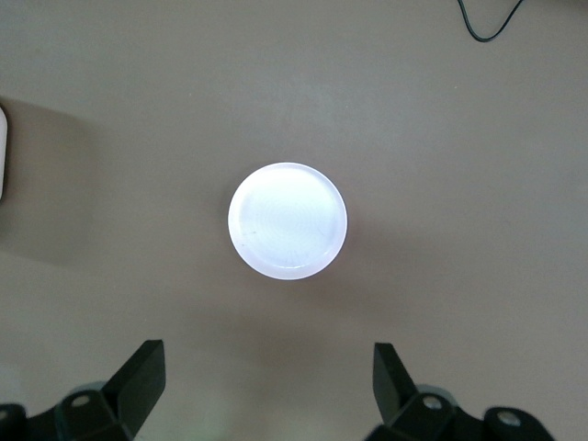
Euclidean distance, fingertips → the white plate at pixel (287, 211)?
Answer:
40.3 cm
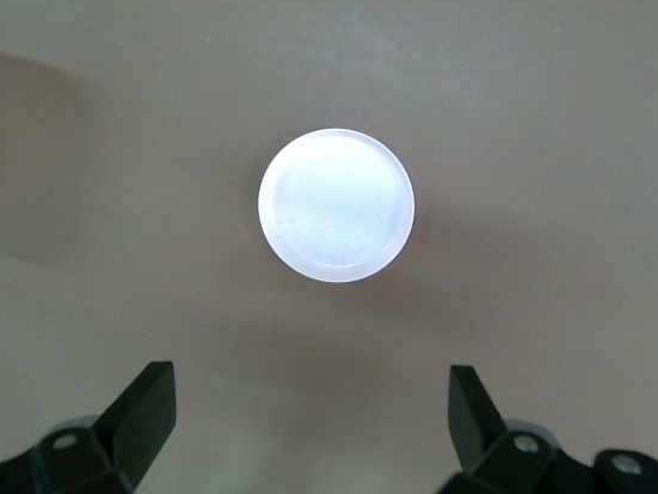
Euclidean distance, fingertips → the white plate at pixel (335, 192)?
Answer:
40.3 cm
